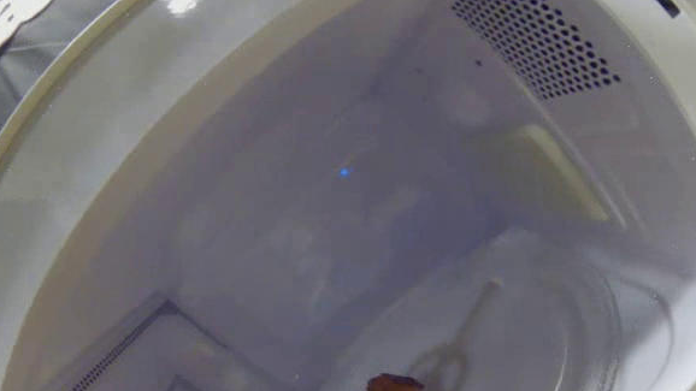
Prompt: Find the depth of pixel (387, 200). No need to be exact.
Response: Roughly 29 centimeters from the viewpoint.

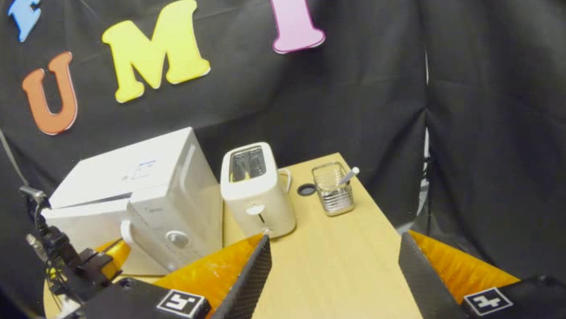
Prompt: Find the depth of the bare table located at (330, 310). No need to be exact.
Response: Roughly 37 centimeters from the viewpoint.

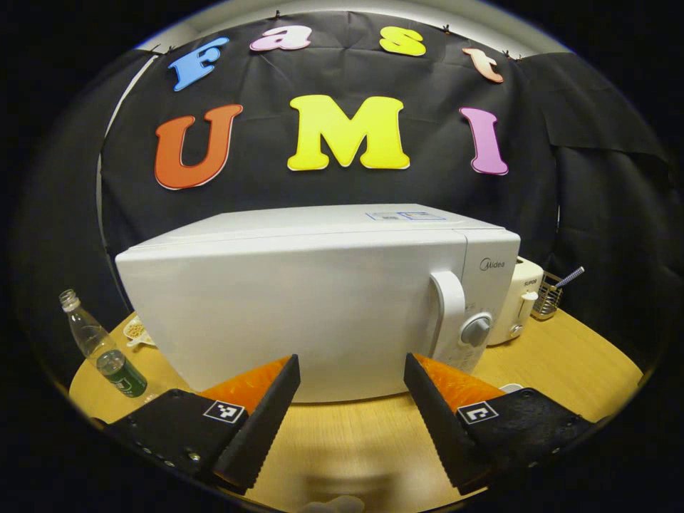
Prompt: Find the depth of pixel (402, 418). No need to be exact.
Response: Roughly 20 centimeters from the viewpoint.

